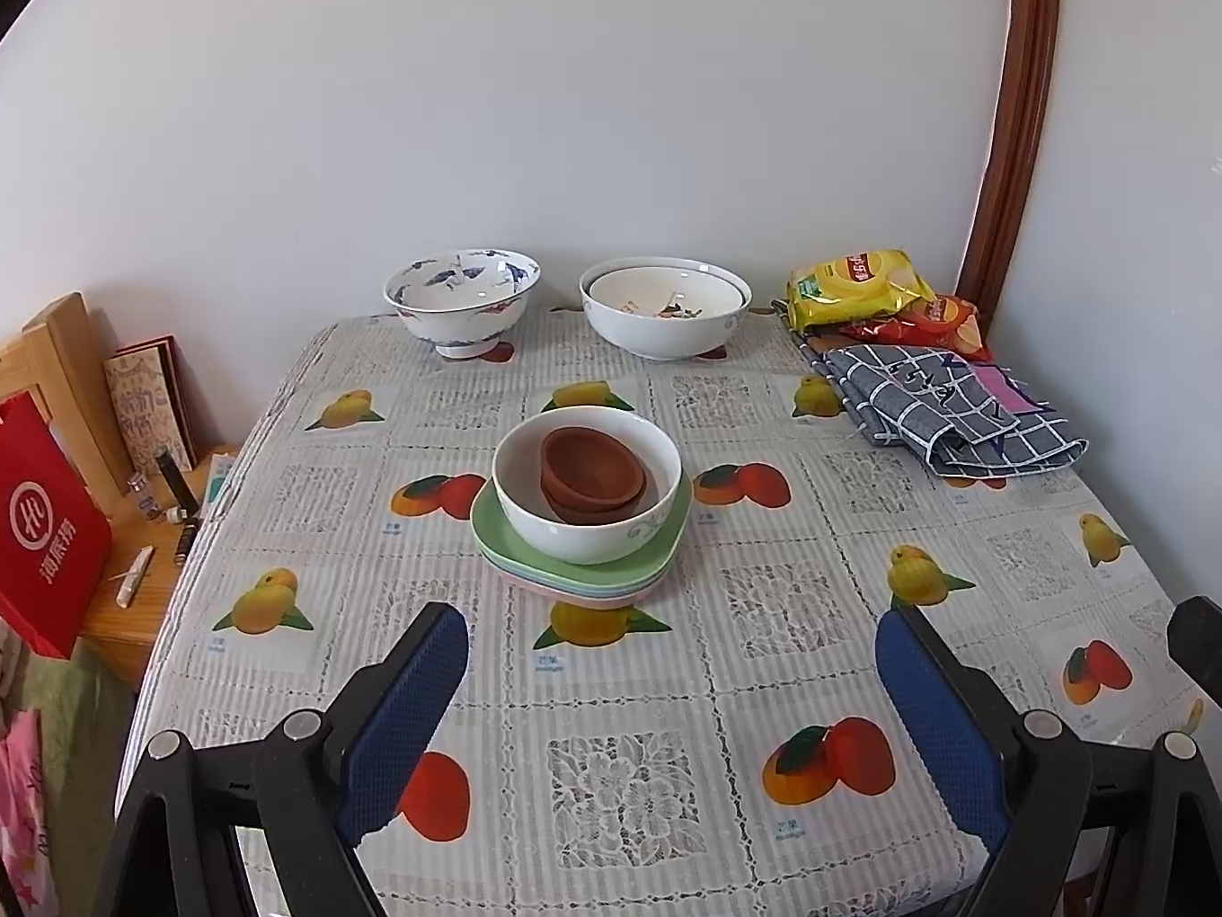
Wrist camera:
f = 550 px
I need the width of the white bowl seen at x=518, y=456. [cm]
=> 11.9 cm
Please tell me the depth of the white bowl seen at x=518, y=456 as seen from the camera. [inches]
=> 14.2 in
